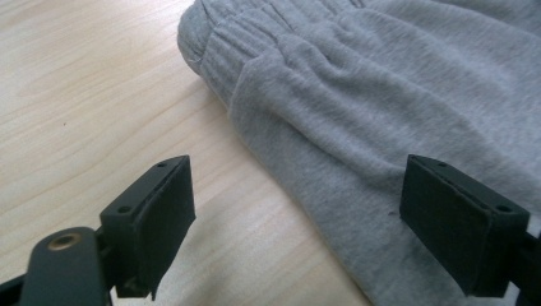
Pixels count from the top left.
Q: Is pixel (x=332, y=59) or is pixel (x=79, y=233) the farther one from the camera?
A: Pixel (x=332, y=59).
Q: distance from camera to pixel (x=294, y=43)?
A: 3.8 inches.
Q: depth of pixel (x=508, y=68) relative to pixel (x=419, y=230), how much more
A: 1.6 inches.
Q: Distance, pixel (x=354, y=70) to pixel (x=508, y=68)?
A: 3.2 inches.
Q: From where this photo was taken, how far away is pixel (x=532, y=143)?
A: 4.1 inches.
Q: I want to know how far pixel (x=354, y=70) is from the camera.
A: 3.9 inches.
